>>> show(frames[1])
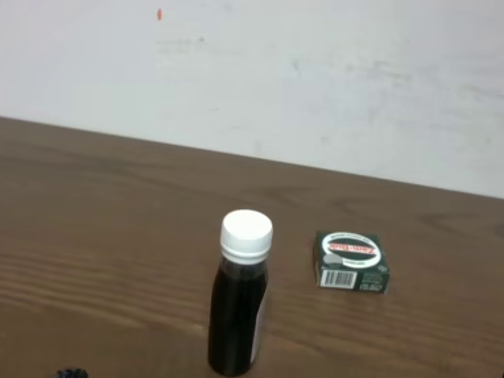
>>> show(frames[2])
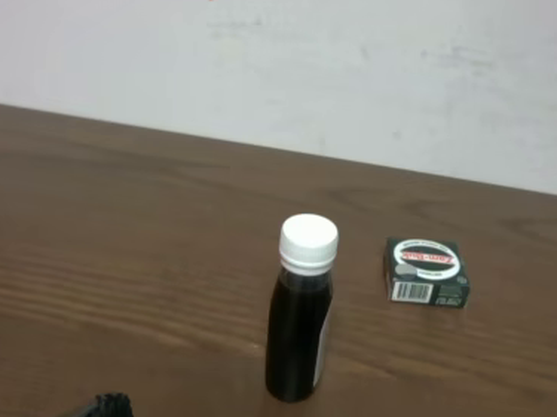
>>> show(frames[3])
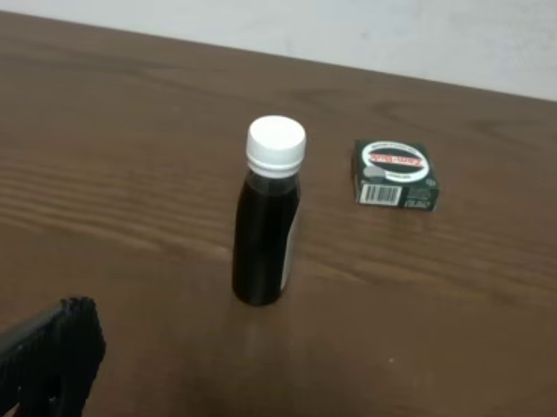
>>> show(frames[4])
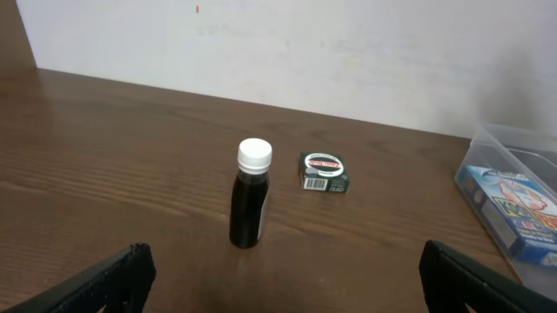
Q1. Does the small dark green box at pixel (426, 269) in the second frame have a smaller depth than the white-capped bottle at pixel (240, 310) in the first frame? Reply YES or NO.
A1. NO.

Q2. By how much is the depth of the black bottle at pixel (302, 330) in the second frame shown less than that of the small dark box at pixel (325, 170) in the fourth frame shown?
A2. 122 mm.

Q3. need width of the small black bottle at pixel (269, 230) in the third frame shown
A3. 32 mm.

